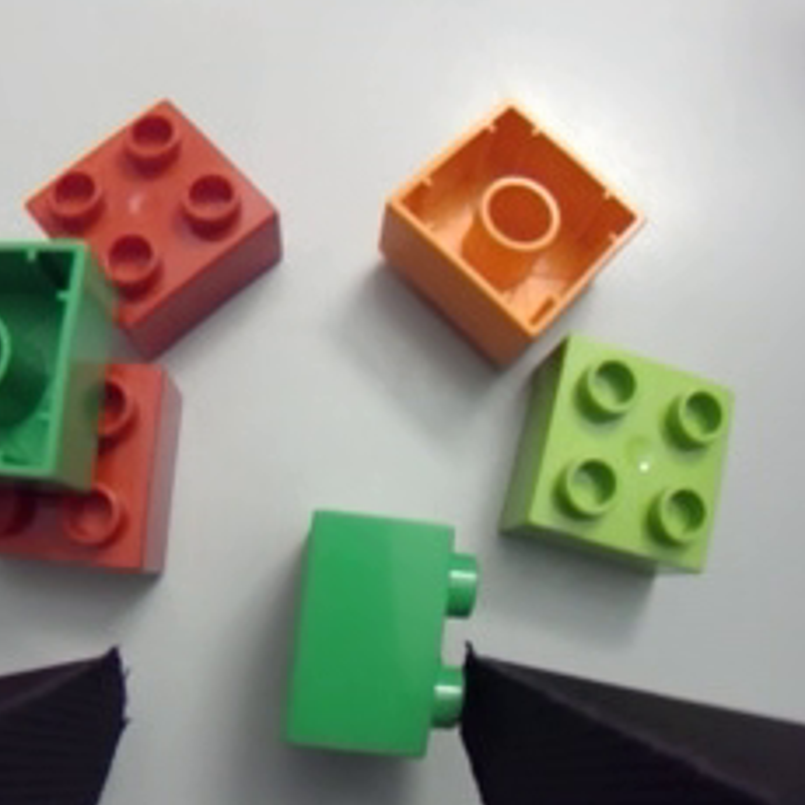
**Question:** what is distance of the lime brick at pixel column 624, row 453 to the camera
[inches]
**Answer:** 4.6 inches

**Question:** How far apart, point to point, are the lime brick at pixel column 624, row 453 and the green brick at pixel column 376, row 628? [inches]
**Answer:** 1.9 inches

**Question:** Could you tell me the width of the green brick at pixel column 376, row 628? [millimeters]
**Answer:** 20 millimeters

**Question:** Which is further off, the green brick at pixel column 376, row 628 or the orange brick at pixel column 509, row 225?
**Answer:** the orange brick

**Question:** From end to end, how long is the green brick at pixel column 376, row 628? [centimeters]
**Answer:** 3.2 centimeters

